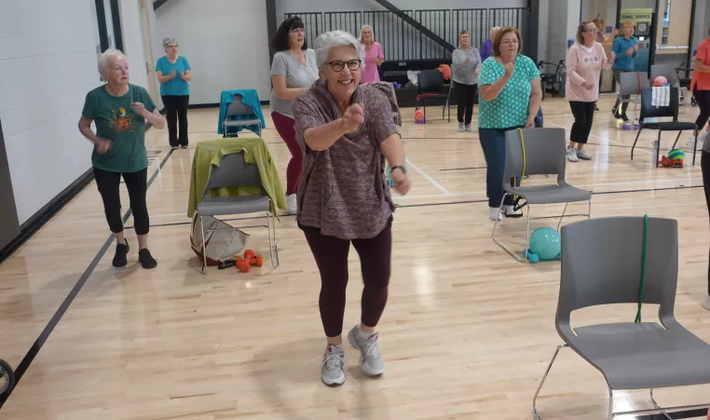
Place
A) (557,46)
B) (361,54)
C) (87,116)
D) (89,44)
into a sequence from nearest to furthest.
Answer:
(361,54)
(87,116)
(89,44)
(557,46)

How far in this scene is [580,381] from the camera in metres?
2.69

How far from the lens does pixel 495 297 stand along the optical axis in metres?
3.59

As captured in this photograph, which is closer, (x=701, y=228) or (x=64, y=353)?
(x=64, y=353)

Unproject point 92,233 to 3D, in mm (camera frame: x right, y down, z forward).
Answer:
(-2162, 192, 5105)

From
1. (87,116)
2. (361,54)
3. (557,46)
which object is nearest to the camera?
(361,54)

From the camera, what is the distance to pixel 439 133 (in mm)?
9703

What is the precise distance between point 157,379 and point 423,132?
298 inches

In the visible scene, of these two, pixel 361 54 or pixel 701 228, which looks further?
pixel 701 228

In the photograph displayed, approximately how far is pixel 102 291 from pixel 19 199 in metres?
1.68

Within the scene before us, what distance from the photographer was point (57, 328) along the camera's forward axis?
3.39 metres

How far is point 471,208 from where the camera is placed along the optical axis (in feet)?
17.9

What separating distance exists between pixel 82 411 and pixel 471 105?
8.26 metres

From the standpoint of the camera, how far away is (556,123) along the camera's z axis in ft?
33.7

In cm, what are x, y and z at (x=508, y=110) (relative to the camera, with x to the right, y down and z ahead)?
(114, -74, 461)

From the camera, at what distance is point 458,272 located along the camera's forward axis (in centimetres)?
398

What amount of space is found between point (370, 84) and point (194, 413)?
1.51 metres

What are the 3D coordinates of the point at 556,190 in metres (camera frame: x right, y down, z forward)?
(1.39, -0.13, 4.25)

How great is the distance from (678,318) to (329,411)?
1.96m

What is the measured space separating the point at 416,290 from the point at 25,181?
3500mm

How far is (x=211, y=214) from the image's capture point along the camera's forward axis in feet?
13.1

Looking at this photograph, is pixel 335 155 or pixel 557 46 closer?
pixel 335 155

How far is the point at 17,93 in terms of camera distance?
512 centimetres
